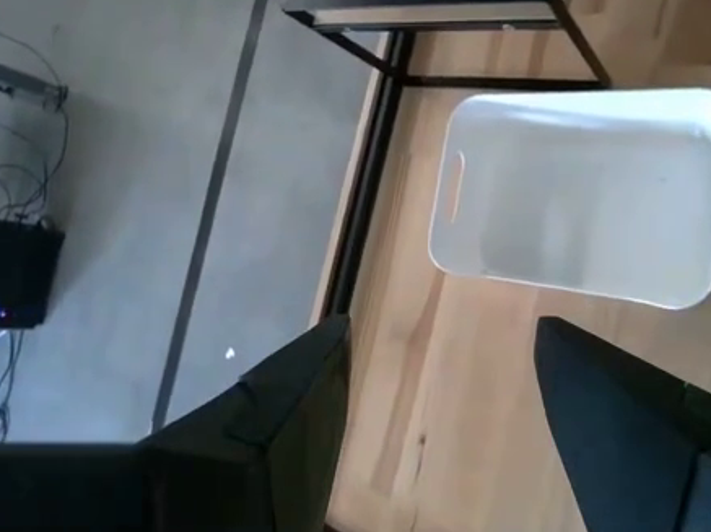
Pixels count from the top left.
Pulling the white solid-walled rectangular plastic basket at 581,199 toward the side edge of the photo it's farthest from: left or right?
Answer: Left
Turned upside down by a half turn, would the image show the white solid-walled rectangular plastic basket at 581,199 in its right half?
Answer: No
